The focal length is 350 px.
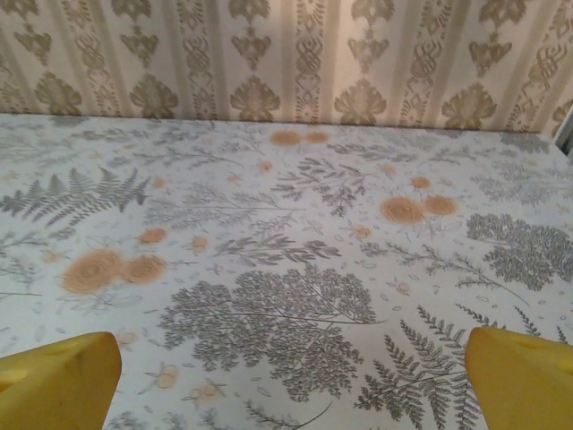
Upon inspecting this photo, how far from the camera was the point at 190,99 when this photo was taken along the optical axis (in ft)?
1.574

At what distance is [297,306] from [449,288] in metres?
0.121

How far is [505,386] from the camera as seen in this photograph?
7.9cm

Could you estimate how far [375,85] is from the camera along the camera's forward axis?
447mm

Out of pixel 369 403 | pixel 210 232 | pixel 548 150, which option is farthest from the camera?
pixel 548 150

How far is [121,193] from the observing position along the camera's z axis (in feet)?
1.193

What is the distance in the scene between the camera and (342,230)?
32.1 cm

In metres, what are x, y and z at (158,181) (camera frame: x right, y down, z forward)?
(-0.142, -0.036, 0.379)

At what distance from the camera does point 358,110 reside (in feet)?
1.546

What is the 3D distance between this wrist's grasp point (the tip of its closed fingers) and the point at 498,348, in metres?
0.050

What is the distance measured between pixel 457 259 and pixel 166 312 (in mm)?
239

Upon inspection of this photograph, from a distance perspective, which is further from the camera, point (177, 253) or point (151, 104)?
point (151, 104)

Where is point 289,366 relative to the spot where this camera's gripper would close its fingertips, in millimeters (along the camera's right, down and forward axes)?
(-1, 63, 133)

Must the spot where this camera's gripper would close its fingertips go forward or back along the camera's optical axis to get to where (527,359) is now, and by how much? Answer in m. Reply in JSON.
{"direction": "back", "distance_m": 0.022}

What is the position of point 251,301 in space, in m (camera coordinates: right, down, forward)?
(-0.029, 0.066, 0.265)

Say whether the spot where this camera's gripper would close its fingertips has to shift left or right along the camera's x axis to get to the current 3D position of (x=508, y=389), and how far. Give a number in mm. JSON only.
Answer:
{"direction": "right", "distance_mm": 48}

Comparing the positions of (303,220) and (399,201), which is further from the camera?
(399,201)

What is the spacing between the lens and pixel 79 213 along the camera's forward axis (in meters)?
0.340

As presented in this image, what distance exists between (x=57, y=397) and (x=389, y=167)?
0.376m

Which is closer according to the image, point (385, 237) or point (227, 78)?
point (385, 237)

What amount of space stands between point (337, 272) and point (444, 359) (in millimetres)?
98

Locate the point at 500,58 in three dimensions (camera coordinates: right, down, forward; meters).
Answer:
(0.253, -0.186, 0.413)

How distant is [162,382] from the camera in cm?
21.9

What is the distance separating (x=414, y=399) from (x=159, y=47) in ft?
1.519

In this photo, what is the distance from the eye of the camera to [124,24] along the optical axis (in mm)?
423

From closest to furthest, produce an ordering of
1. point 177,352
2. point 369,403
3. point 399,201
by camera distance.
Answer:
1. point 369,403
2. point 177,352
3. point 399,201

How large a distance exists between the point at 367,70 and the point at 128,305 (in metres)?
0.375
